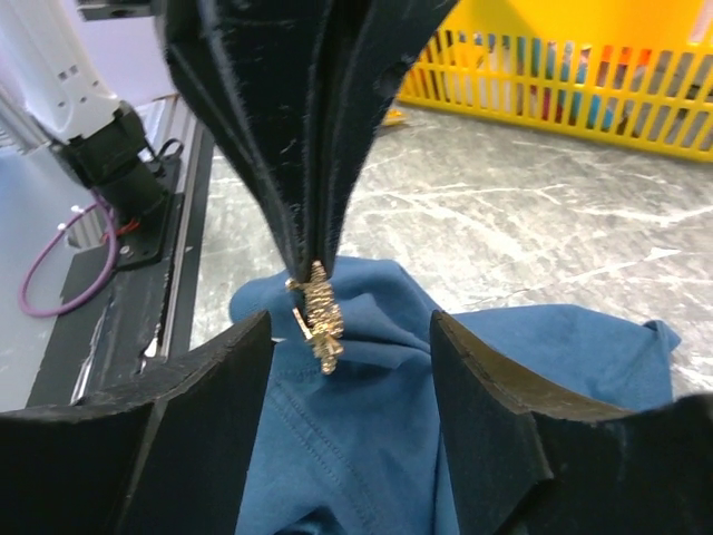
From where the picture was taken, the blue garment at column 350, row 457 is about 18 cm away.
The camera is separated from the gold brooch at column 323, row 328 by 14 cm.
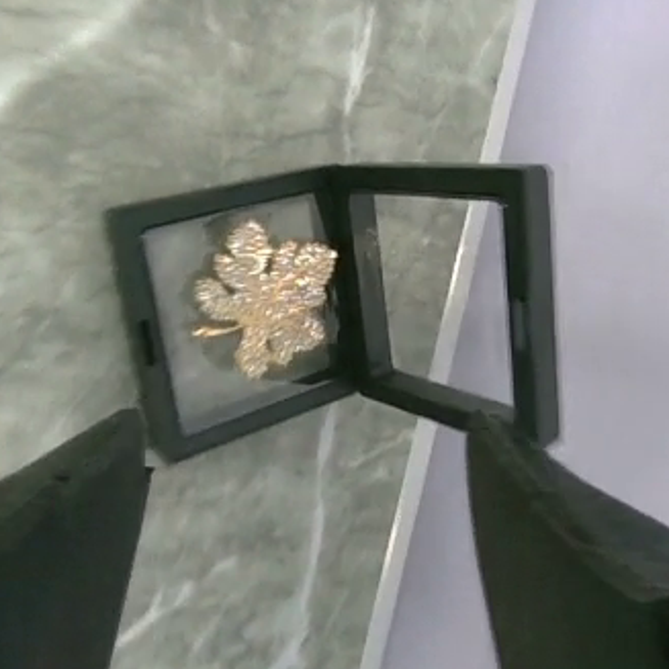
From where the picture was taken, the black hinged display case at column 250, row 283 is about 23 cm away.
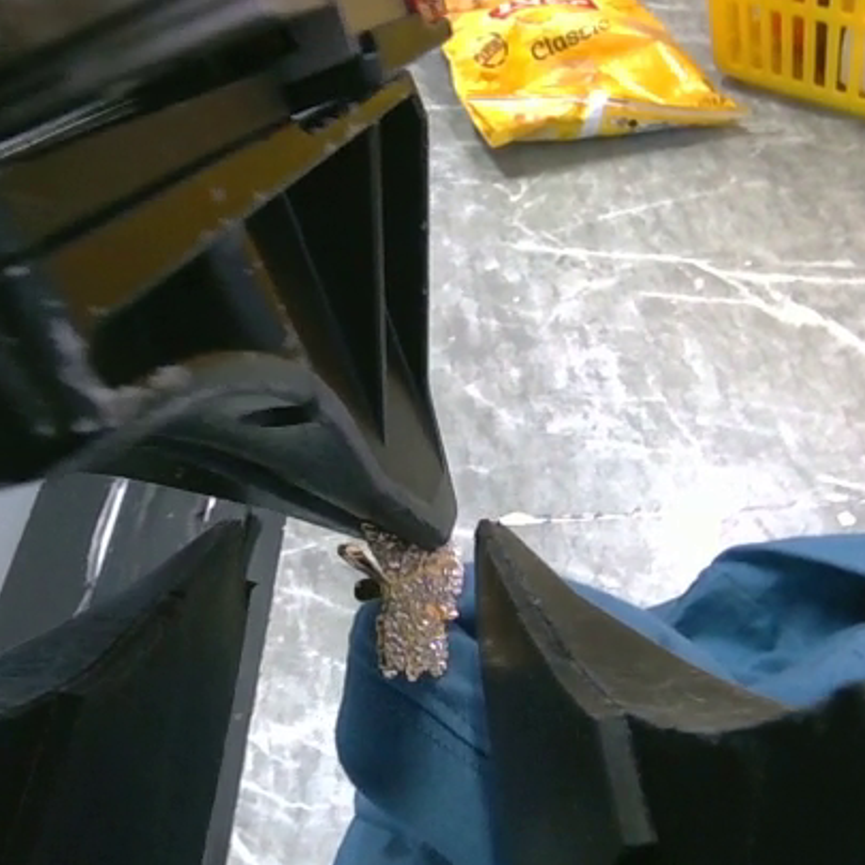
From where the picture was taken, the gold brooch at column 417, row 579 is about 15 cm away.
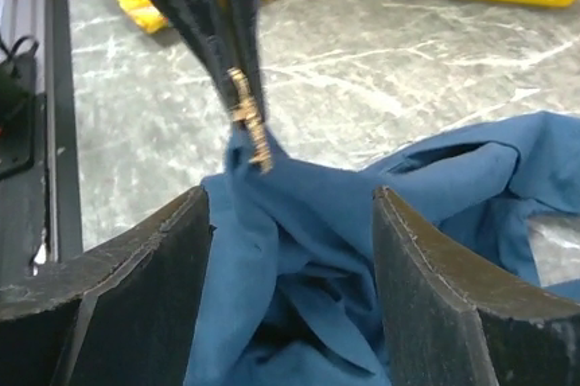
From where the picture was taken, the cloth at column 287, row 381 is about 29 cm away.
